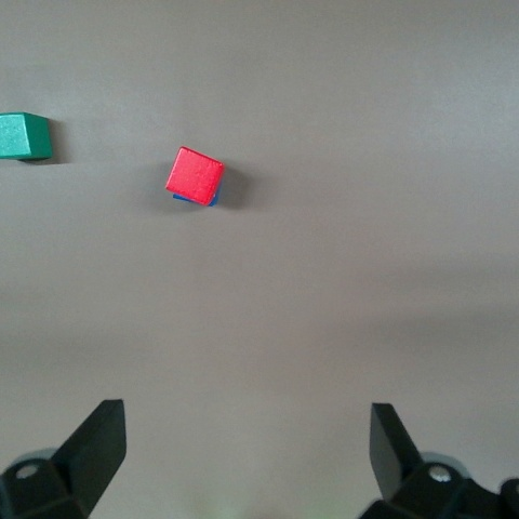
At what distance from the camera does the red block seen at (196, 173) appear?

roughly 0.46 m

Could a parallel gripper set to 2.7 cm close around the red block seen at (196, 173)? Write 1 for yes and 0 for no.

0

